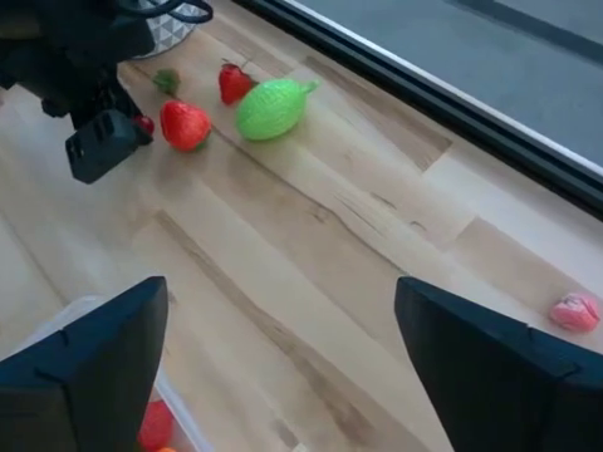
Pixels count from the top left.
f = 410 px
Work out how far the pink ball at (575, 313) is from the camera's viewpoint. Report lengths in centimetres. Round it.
roughly 27 centimetres
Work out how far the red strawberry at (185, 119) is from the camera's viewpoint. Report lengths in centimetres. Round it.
roughly 37 centimetres
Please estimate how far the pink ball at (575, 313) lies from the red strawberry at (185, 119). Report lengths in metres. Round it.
roughly 0.33 metres
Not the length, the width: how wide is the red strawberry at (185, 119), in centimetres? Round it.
roughly 5 centimetres
